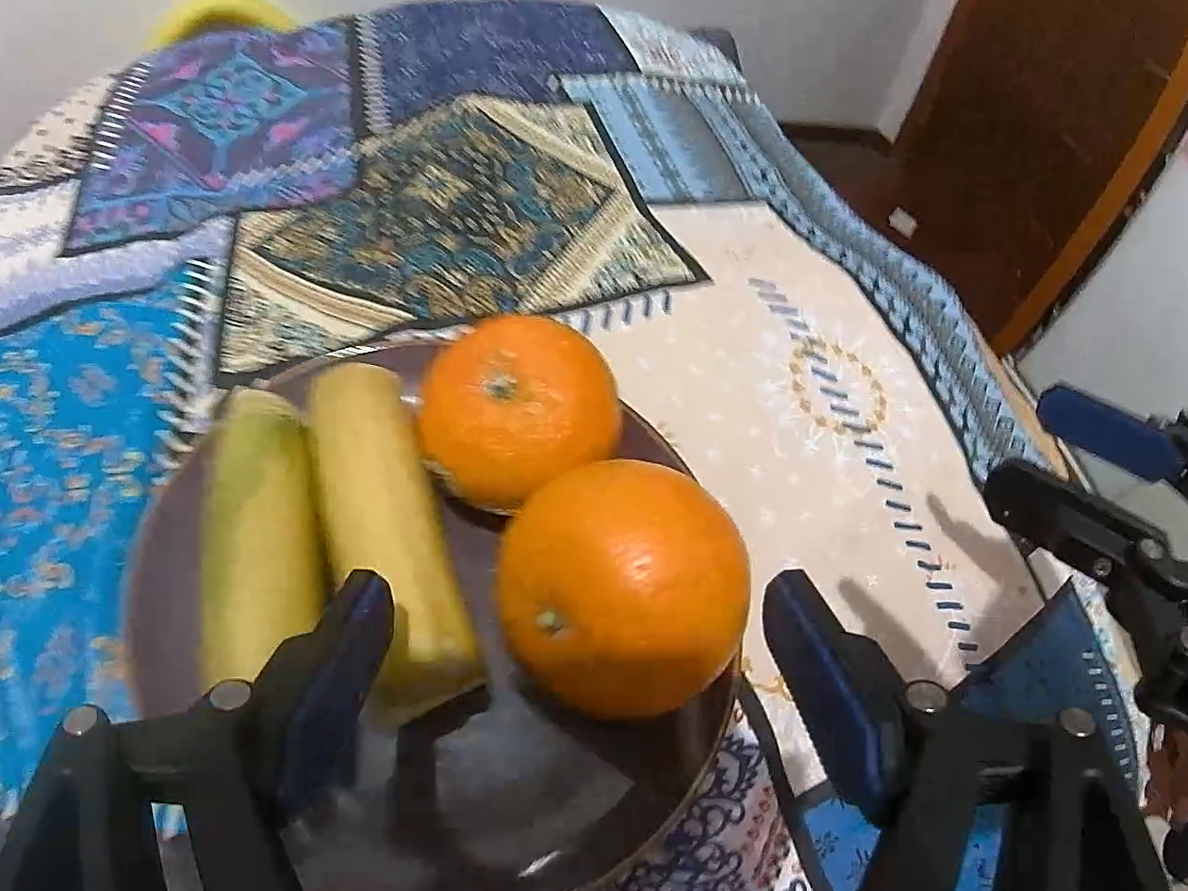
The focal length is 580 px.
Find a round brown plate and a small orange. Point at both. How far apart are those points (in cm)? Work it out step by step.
Round brown plate: at (476, 815), depth ≈ 13.5 cm
Small orange: at (623, 581), depth ≈ 12.4 cm
Difference across the image ≈ 8.6 cm
Depth difference = 13.5 - 12.4 = 1.1 cm
Total distance = sqrt(difference across the image^2 + depth difference^2) = sqrt(8.6^2 + 1.1^2) = 8.7 cm
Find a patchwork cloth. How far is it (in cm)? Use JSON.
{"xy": [225, 210], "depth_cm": 27.2}
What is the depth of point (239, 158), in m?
0.30
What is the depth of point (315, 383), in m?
0.17
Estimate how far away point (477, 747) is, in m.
0.15
